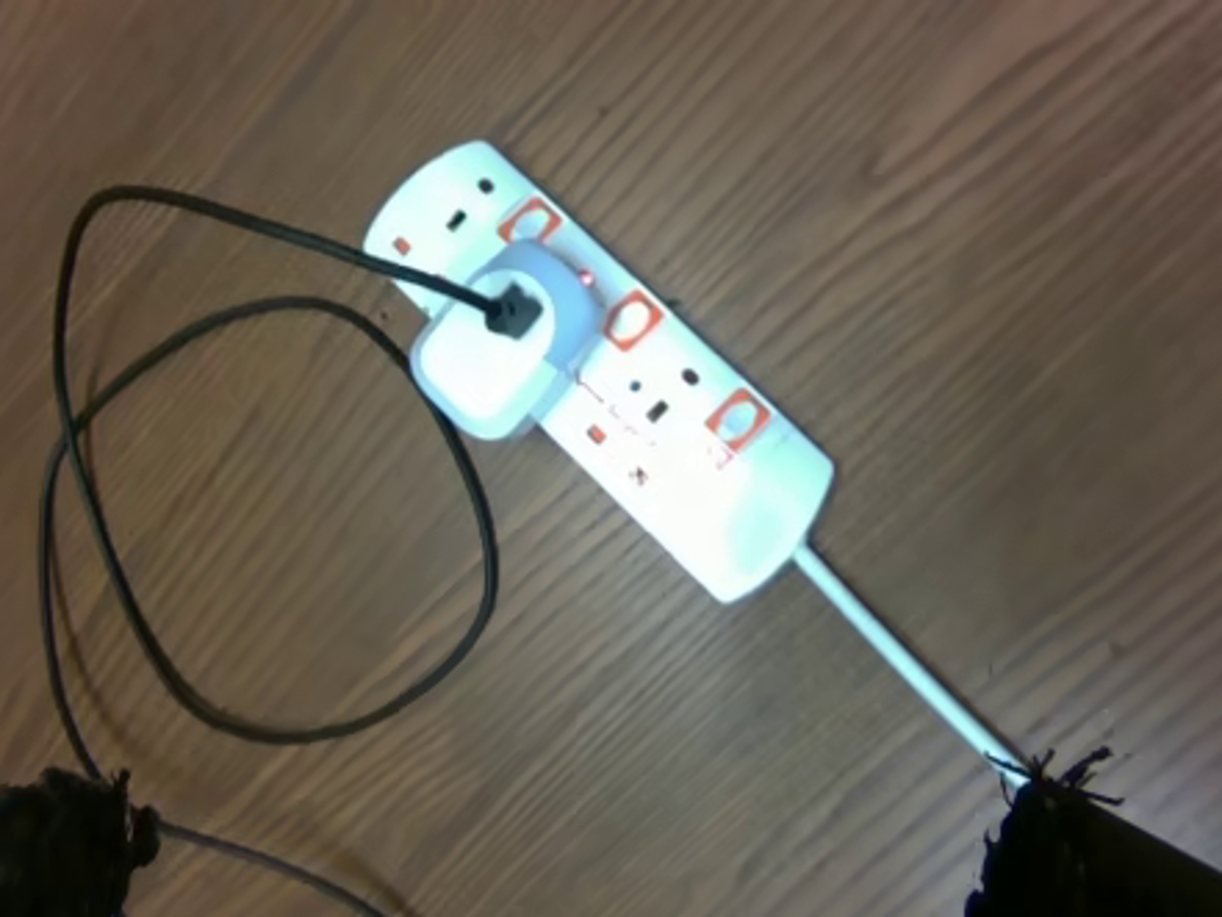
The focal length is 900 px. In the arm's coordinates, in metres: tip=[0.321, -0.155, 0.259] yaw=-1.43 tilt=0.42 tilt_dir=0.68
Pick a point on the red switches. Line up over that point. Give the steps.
Red switches: at (633, 317)
Spot straight below the gripper: (720, 547)
Error right in the image ~ -0.033 m
Error up in the image ~ 0.085 m
Image right, in the arm's axes = (cos(yaw), sin(yaw)) = (cos(-1.43), sin(-1.43)) = (0.140, -0.990)
Image up, in the arm's axes = (-sin(yaw), cos(yaw)) = (0.990, 0.140)
Move = error right * image right + error up * image up = -0.033 * (0.140, -0.990) + 0.085 * (0.990, 0.140) = (0.080, 0.045) m
New position = tip + move = (0.321, -0.155) + (0.080, 0.045) = (0.401, -0.110) m
Distance to move = sqrt(0.080**2 + 0.045**2) = 0.092 m
Lined up to begin with (within 0.02 m)? 0.092 >= 0.02, so no
